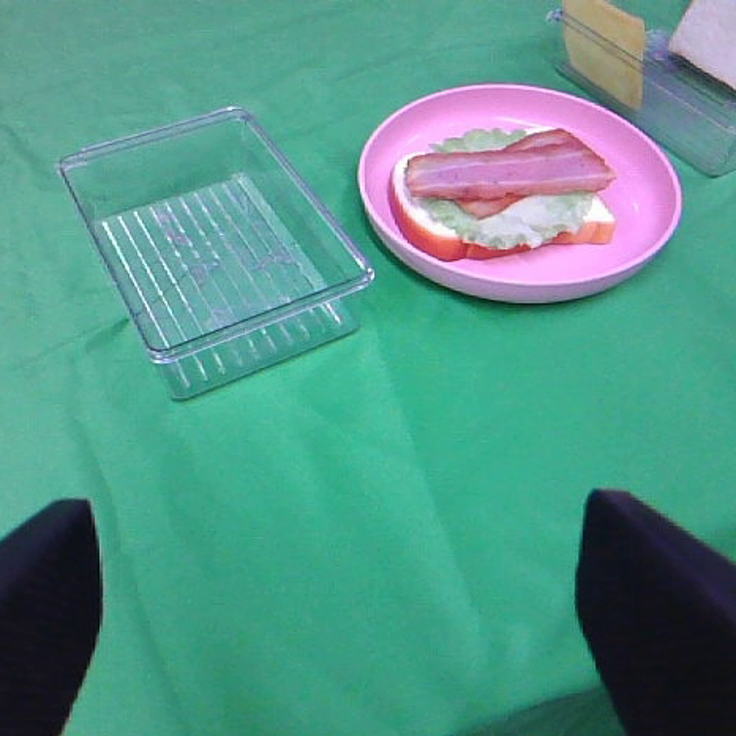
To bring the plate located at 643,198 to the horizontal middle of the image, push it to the left.
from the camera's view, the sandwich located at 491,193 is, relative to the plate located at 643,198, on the left.
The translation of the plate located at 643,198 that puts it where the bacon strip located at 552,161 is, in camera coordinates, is 6.5 cm left, 2.2 cm up and 1.3 cm back.
